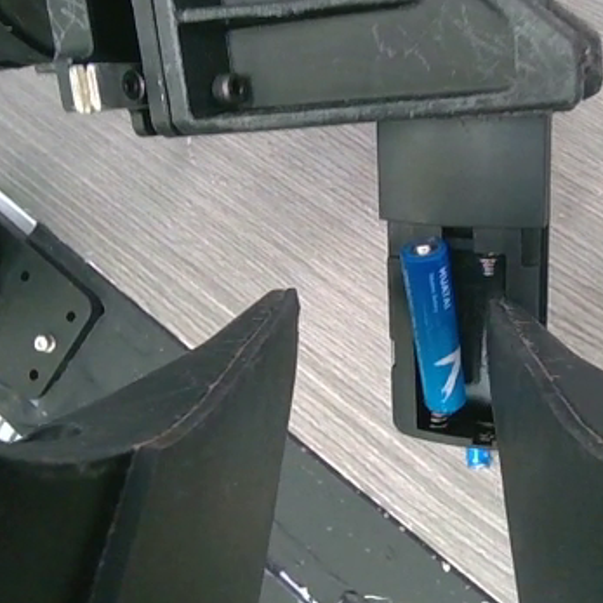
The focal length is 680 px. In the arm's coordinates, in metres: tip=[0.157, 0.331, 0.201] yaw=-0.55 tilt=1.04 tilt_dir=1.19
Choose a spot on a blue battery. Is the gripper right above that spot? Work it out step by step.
Blue battery: at (424, 259)
Going straight down, the gripper lands at: (402, 315)
Offset right in the picture: about 0.009 m
Offset up in the picture: about 0.012 m
Picture right, in the arm's axes = (cos(yaw), sin(yaw)) = (cos(-0.55), sin(-0.55)) = (0.853, -0.523)
Picture up, in the arm's axes = (-sin(yaw), cos(yaw)) = (0.523, 0.853)
Move = offset right * picture right + offset up * picture up = 0.009 * (0.853, -0.523) + 0.012 * (0.523, 0.853) = (0.014, 0.006) m
Target = tip + move = (0.157, 0.331) + (0.014, 0.006) = (0.171, 0.337) m
Distance to move = sqrt(0.014^2 + 0.006^2) = 0.015 m
Lined up (within 0.02 m)? 0.015 < 0.02, so yes
